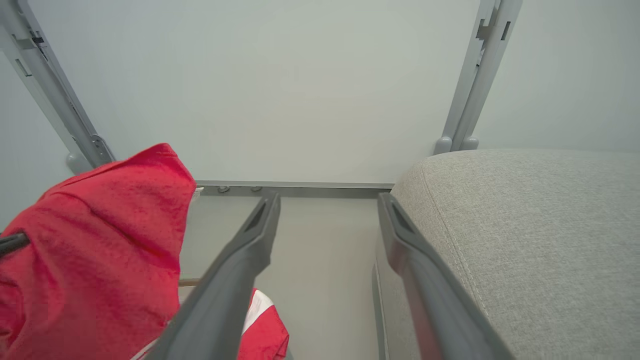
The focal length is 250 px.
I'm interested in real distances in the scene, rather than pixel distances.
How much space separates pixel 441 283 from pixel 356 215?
0.67 m

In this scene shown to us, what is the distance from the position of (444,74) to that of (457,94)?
0.205ft

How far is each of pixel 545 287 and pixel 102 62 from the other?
33.71 inches

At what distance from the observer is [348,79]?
0.55 meters

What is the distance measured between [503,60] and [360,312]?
616mm

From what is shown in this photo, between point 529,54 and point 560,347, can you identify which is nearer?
point 560,347

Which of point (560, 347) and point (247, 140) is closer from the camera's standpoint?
point (560, 347)

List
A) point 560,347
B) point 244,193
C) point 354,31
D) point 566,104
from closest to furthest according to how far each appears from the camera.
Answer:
point 560,347
point 354,31
point 566,104
point 244,193

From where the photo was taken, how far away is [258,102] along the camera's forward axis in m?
0.59

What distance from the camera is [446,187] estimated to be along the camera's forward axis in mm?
313

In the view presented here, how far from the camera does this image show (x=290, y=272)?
1.916ft

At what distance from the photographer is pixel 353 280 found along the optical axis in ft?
1.85

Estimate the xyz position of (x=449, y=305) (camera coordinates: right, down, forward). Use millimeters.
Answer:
(33, 32, 61)

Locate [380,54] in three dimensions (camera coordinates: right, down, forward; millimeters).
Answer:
(130, -267, 521)

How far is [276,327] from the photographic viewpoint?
1.034ft

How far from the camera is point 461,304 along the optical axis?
0.06 m

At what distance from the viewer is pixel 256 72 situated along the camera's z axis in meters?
0.55

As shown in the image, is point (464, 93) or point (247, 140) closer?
point (464, 93)

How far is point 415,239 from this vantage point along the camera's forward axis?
81 mm

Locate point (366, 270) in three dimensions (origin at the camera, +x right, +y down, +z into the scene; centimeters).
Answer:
(11.1, 21.7, 58.3)

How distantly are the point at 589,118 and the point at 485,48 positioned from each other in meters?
0.34

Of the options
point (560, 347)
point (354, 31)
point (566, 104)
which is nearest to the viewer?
point (560, 347)

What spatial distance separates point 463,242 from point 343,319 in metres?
0.34
